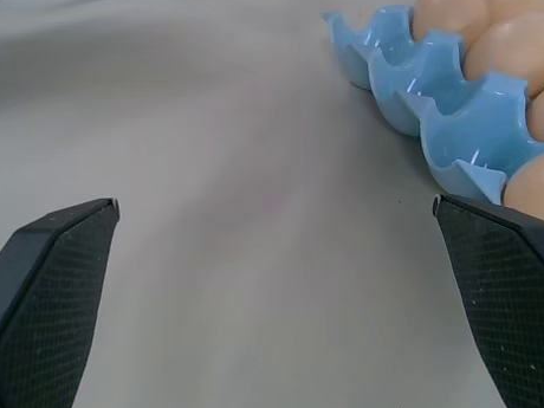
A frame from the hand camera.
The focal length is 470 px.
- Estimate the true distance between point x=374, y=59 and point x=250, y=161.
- 0.076 meters
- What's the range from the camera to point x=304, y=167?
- 0.210 meters
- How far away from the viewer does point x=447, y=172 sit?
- 0.179 meters
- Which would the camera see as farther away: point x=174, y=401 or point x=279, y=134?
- point x=279, y=134
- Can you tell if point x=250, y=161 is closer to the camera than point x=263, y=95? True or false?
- true
